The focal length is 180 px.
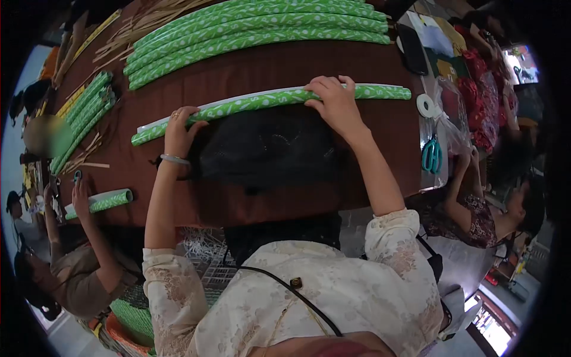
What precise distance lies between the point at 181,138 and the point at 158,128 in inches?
3.71

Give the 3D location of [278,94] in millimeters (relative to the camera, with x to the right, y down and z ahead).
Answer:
(-4, -171, 332)

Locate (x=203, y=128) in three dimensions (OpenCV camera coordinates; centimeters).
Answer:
(-16.1, -11.2, 34.9)

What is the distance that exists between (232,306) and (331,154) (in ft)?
1.06

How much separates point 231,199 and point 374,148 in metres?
0.30

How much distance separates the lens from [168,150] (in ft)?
1.02

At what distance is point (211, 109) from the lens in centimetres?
33.5

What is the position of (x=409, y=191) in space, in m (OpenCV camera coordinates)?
(0.345, 0.025, 0.396)

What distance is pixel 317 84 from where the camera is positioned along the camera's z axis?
0.951ft

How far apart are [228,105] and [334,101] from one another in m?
0.20

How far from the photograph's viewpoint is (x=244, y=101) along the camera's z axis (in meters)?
0.33

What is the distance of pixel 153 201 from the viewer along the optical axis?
0.29m

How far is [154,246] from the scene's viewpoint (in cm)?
26.9

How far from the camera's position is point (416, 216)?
0.956 feet

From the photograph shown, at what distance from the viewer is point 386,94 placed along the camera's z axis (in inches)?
12.81

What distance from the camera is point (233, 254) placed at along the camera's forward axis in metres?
0.51
